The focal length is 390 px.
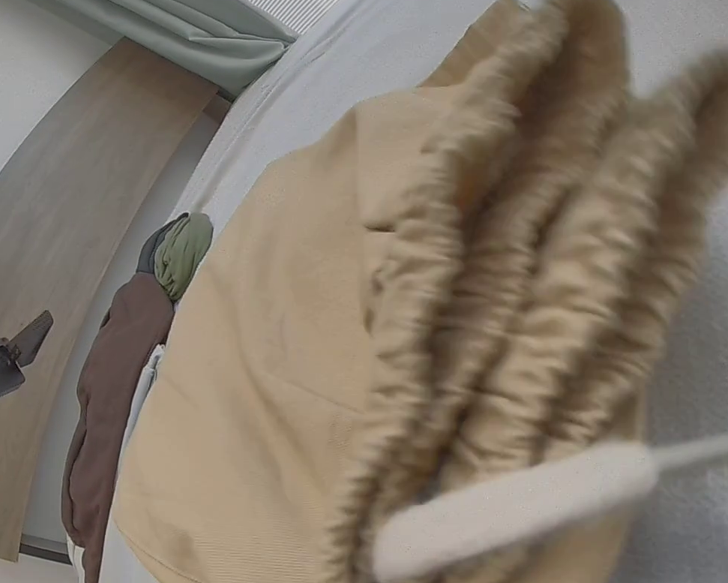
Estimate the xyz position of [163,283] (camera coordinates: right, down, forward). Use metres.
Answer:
(-0.266, -0.017, 0.497)

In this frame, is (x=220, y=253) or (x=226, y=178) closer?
(x=220, y=253)

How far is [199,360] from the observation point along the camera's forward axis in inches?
6.06

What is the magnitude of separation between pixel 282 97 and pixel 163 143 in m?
0.758

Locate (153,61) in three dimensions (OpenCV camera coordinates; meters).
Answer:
(-0.716, -0.788, 1.180)

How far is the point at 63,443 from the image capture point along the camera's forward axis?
0.747 m

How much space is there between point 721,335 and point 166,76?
5.103ft

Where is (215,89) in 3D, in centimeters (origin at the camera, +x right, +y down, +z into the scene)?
(-53.2, -72.3, 131.2)

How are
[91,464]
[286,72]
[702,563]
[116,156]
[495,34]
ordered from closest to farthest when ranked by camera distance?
[702,563] < [495,34] < [91,464] < [286,72] < [116,156]

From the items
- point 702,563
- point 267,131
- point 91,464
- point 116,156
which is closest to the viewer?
point 702,563

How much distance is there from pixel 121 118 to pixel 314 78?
0.930 m

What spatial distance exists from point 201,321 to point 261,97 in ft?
2.403

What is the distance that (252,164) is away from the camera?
47.9 cm

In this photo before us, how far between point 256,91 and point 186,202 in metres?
0.353

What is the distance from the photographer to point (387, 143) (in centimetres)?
12.2

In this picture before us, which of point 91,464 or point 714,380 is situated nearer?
point 714,380

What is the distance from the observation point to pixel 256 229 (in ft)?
0.621

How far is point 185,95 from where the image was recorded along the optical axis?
1.235 meters

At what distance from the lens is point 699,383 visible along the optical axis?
0.058m

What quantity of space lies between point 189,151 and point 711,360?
1.399 metres

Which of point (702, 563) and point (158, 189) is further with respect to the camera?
point (158, 189)

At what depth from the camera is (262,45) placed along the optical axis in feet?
3.722

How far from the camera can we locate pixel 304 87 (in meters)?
0.496
